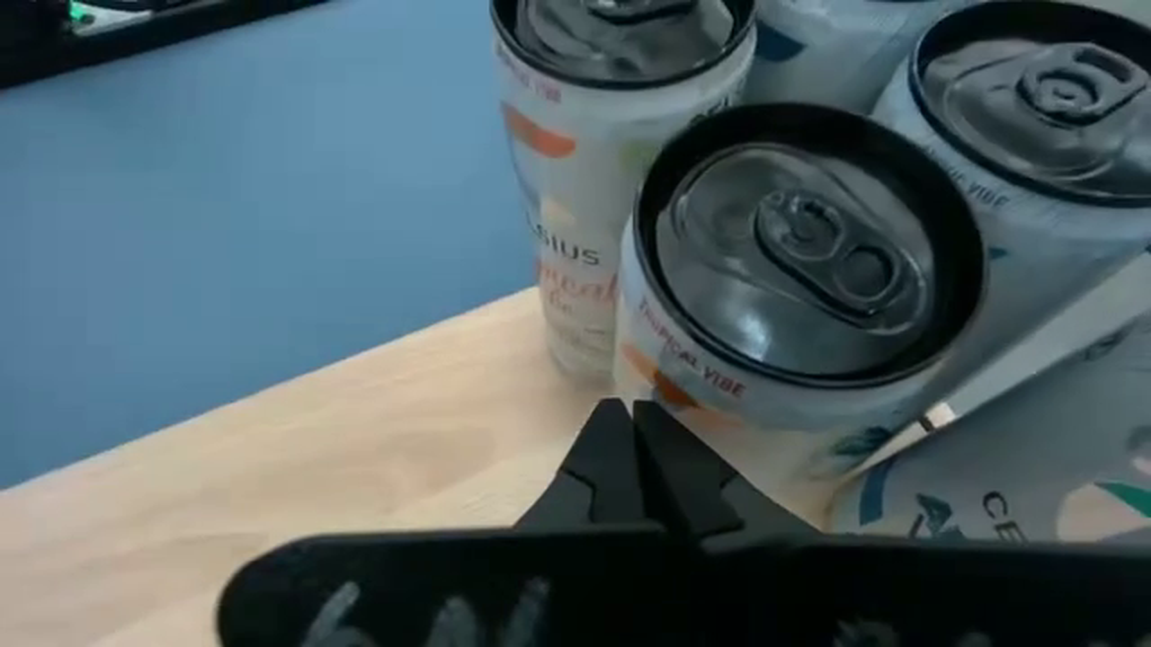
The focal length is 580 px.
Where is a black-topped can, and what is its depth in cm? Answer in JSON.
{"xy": [801, 266], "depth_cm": 9.5}
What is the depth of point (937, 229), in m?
0.098
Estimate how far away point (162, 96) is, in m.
0.405
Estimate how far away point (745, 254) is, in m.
0.099
